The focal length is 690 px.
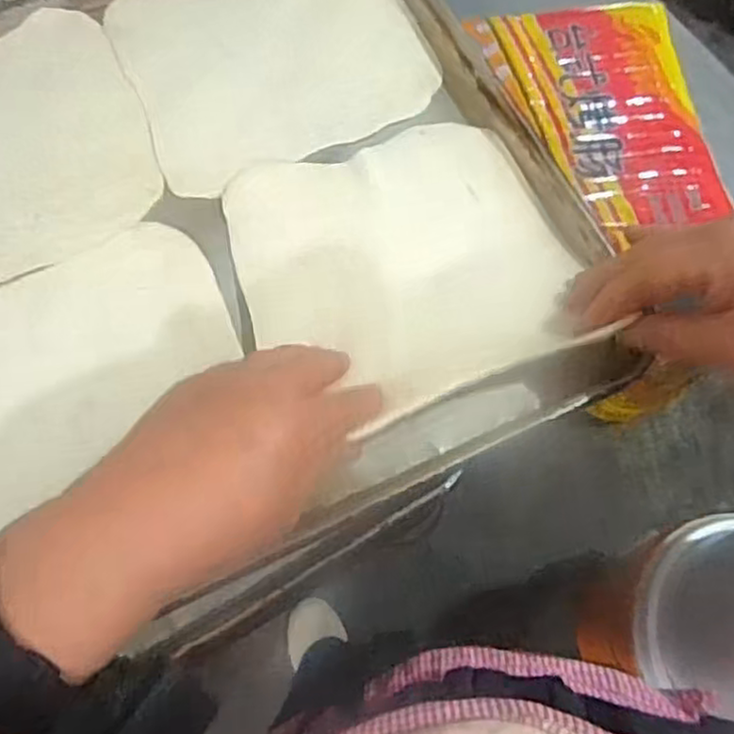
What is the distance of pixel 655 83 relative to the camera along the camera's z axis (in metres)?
0.617

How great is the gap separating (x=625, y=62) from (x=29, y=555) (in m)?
0.632

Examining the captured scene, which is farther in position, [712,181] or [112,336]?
[712,181]

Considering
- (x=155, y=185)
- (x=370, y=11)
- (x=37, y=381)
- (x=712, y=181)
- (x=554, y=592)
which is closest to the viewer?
(x=37, y=381)

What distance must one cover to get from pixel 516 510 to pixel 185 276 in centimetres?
104.8

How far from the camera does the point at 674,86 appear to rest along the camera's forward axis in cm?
62.3

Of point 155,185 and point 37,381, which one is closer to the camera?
point 37,381

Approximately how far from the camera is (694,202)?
1.925 ft

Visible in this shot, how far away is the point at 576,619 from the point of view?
1278mm

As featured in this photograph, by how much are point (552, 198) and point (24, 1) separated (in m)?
0.373

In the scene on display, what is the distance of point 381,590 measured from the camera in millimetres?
1308

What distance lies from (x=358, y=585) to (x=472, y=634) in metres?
0.235

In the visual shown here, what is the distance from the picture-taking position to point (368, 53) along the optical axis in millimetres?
450

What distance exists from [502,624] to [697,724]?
1.009 m

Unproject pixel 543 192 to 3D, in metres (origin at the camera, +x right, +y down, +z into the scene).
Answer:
(0.104, -0.104, 0.406)

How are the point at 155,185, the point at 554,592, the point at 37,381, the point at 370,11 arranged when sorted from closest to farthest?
the point at 37,381 < the point at 155,185 < the point at 370,11 < the point at 554,592

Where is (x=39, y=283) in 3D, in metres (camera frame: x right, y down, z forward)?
(-0.192, -0.049, 0.394)

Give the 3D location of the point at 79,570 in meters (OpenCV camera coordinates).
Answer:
(-0.096, 0.068, 0.231)

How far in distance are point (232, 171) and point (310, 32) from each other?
0.122 metres

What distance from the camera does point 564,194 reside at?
15.51 inches

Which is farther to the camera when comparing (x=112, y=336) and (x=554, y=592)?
(x=554, y=592)

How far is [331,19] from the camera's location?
1.505 feet

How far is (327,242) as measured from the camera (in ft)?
1.311
